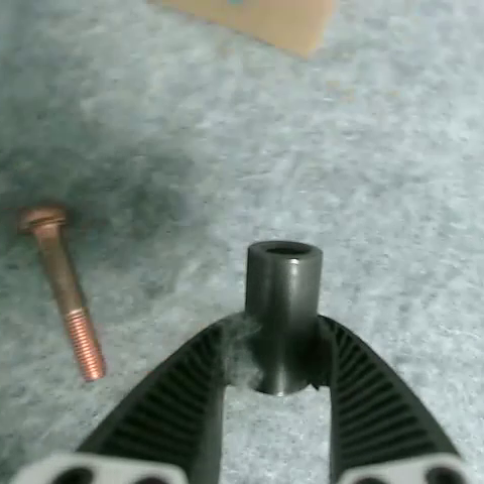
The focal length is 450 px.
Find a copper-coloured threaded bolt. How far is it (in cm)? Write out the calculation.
Location: (63, 292)
Edge pixels: (39, 206), (85, 378)
Apparent size = √((85 - 39)² + (378 - 206)²) = 178 px
True size ≈ 7.3 cm
Distance = focal length · true size / apparent size = 450 · 7.3 / 178 = 18.5 cm
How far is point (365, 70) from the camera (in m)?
0.227
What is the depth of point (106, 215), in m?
0.196
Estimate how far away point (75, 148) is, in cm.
19.7
